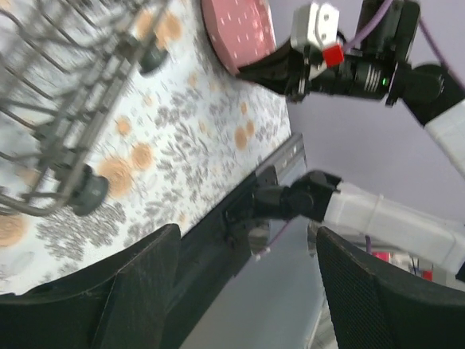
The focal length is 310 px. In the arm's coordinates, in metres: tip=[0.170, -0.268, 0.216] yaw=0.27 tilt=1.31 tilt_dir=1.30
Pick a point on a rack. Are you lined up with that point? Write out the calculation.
Rack: pixel (72, 52)
Spot straight below the gripper: (21, 227)
Gap right in the picture ≈ 0.024 m
Gap up in the picture ≈ 0.152 m
Picture right, in the arm's axes = (cos(yaw), sin(yaw)) = (cos(0.27), sin(0.27)) = (0.964, 0.267)
Picture up, in the arm's axes = (-sin(yaw), cos(yaw)) = (-0.267, 0.964)
Move = gap right * picture right + gap up * picture up = 0.024 * (0.964, 0.267) + 0.152 * (-0.267, 0.964) = (-0.017, 0.153) m
Goal = tip + move = (0.170, -0.268) + (-0.017, 0.153) = (0.153, -0.115) m
Distance to move = sqrt((-0.017)^2 + 0.153^2) = 0.154 m
Lined up (within 0.02 m)? 0.154 >= 0.02, so no
